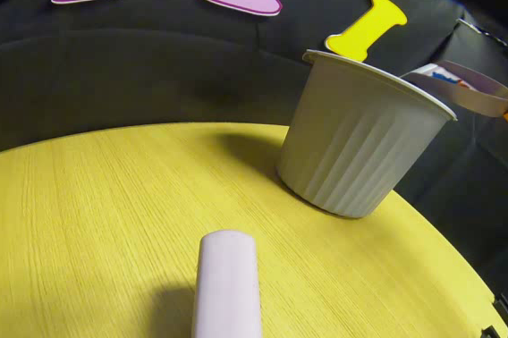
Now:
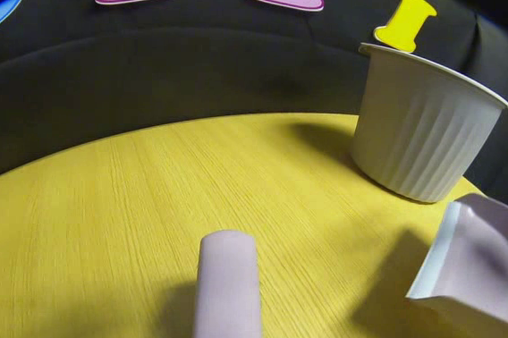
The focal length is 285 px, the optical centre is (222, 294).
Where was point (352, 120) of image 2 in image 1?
[282, 131]
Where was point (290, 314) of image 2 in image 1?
hidden
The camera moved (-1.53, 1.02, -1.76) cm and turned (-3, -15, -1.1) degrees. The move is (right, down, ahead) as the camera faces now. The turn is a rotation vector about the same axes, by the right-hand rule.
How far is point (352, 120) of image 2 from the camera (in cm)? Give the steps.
Match in image 1: (282, 131)
Lens distortion: too large to triangulate
Estimated depth ≈ 40.5 cm
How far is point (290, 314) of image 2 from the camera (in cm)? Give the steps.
Match in image 1: hidden, so can't triangulate
Estimated depth ≈ 21.9 cm
